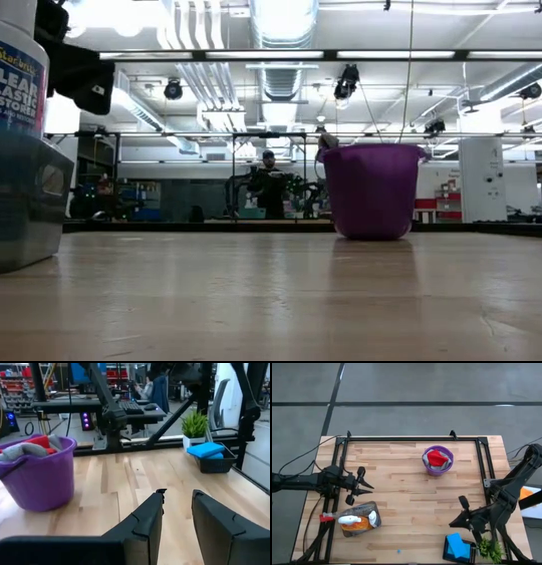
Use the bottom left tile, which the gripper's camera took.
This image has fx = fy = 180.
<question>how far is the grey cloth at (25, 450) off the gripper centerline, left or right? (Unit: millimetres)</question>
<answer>Left by 238 millimetres.</answer>
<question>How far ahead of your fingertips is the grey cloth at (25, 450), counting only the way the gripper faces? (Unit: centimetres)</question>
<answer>19.5 centimetres.</answer>
